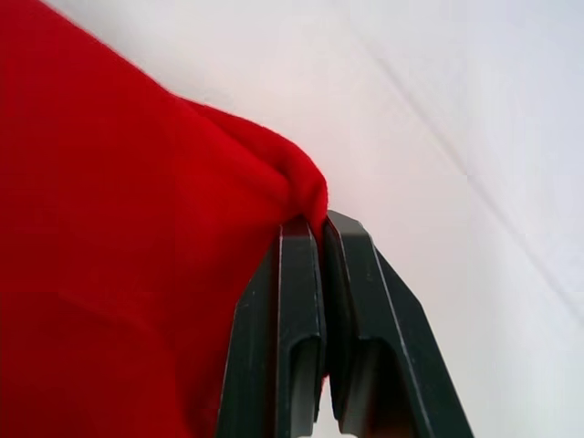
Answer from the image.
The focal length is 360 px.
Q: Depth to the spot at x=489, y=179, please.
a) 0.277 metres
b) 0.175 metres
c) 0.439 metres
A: b) 0.175 metres
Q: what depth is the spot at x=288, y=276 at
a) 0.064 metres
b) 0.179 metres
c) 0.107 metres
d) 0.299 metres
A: a) 0.064 metres
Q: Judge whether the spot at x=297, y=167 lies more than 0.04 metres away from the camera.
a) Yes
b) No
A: a) Yes
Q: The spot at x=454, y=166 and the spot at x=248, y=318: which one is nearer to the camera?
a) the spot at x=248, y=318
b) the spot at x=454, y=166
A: a) the spot at x=248, y=318
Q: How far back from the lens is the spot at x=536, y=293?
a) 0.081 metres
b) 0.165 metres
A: b) 0.165 metres
